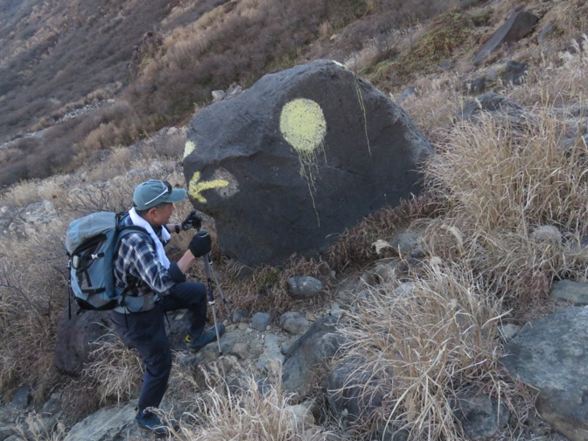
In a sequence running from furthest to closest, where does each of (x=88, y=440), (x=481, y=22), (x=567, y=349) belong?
(x=481, y=22) > (x=88, y=440) > (x=567, y=349)

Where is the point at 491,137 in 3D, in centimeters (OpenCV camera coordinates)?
(151, -63, 357)

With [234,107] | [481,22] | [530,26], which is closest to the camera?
[234,107]

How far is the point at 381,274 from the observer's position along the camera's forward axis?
378 centimetres

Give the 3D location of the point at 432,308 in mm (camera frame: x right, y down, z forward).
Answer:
(780, 494, 2643)

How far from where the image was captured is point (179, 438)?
2.50 meters

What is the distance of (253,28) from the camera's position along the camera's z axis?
18647 mm

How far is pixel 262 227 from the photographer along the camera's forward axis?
423 cm

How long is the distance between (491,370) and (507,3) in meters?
10.5

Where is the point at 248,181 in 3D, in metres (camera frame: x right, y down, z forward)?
(-0.39, -0.34, 4.12)

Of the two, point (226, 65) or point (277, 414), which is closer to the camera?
point (277, 414)

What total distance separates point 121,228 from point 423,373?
2.10m

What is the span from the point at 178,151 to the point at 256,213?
23.2ft

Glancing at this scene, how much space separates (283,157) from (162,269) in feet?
4.98

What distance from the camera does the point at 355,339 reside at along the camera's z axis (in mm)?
2936

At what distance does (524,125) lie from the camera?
3.86 m

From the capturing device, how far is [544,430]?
2176mm

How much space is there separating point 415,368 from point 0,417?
12.9ft

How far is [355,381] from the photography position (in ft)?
8.94

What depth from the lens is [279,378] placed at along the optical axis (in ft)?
8.77

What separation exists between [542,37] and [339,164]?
19.7 feet

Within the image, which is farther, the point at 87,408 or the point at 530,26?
the point at 530,26

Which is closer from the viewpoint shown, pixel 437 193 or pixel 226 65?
pixel 437 193
